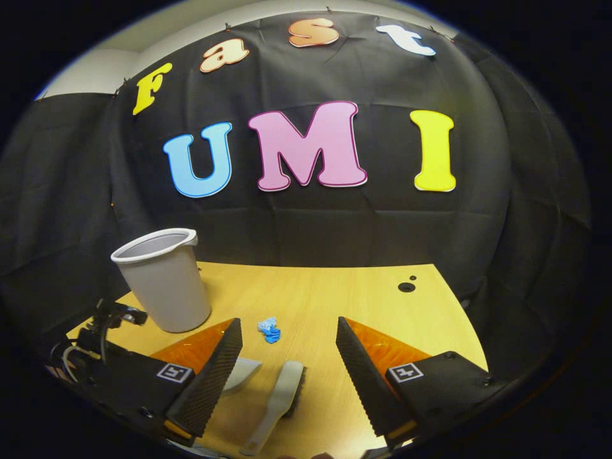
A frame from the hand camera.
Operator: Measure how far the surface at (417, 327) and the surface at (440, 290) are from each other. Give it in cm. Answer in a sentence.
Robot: The direct distance between the surface at (417, 327) and the surface at (440, 290) works out to 19.3 cm.
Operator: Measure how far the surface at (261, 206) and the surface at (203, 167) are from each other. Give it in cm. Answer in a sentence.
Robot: The direct distance between the surface at (261, 206) and the surface at (203, 167) works out to 28.2 cm.
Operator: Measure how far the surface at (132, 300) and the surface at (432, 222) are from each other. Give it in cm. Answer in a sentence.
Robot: The direct distance between the surface at (132, 300) and the surface at (432, 222) works out to 109.2 cm.
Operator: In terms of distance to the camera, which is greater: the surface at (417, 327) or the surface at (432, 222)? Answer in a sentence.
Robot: Of the surface at (417, 327) and the surface at (432, 222), the one sitting further away is the surface at (432, 222).
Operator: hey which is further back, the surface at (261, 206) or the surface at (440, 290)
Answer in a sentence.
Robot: Looking at the surface at (261, 206) and the surface at (440, 290), the one further back is the surface at (261, 206).
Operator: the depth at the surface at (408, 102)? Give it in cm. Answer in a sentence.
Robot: Seen from the camera, the surface at (408, 102) lies at a depth of 45.7 cm.
